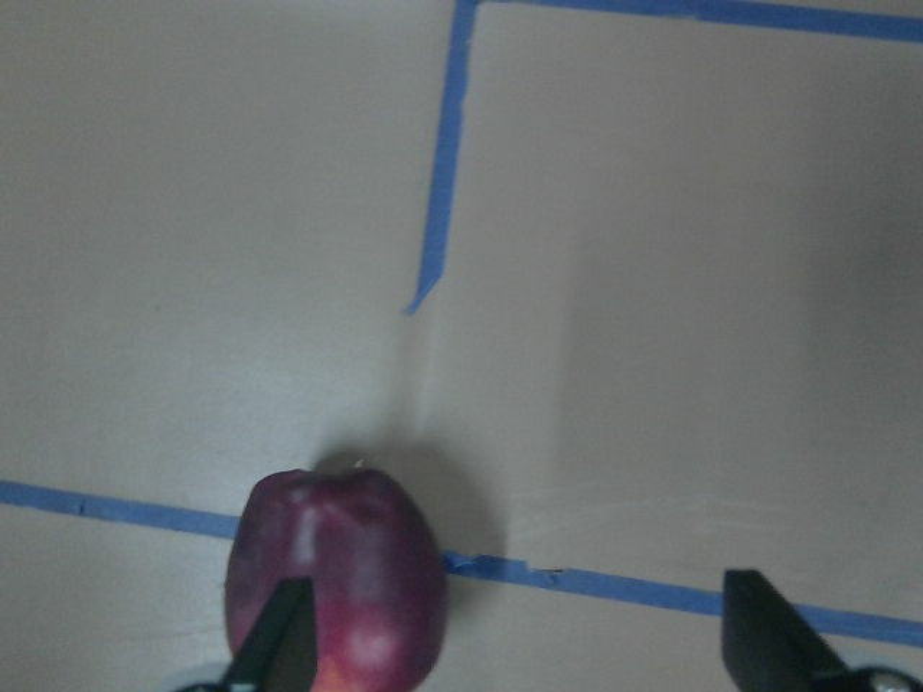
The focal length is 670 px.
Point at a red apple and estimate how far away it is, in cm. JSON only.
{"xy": [348, 529], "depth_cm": 23.7}
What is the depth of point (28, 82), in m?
0.295
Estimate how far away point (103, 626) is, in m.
0.288
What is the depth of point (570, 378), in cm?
27.4
